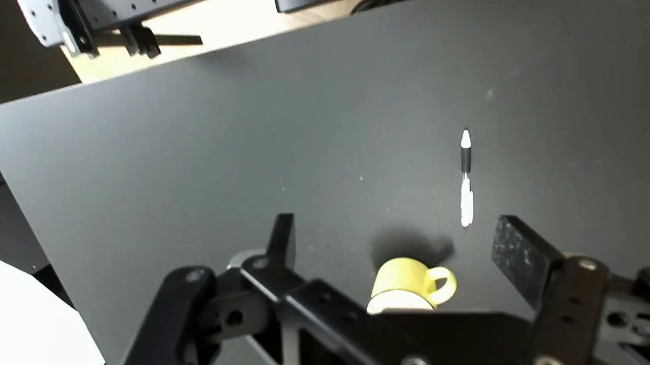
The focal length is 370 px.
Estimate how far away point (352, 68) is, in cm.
46.3
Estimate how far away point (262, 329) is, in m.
0.116
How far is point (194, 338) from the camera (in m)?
0.089
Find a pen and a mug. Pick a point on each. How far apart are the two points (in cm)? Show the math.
Pen: pixel (466, 162), depth ≈ 46.9 cm
Mug: pixel (403, 274), depth ≈ 50.8 cm
Gap across the image ≈ 16.6 cm
Depth gap = 50.8 − 46.9 = 3.9 cm
Straight-line distance = √(gap across the image² + depth gap²) = √(16.6² + 3.9²) = 17.1 cm
